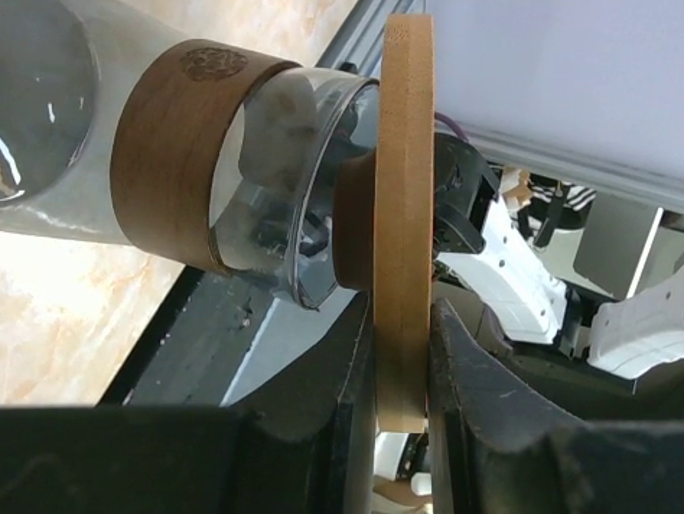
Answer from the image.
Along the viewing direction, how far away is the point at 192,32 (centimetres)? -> It's 28.8 cm away.
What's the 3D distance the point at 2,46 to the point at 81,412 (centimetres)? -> Close to 20.4 cm.
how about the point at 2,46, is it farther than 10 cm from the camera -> Yes.
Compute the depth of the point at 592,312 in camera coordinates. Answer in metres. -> Depth: 0.552 m.
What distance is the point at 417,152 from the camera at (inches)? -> Around 4.4 in.
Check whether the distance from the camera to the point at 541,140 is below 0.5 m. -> No.
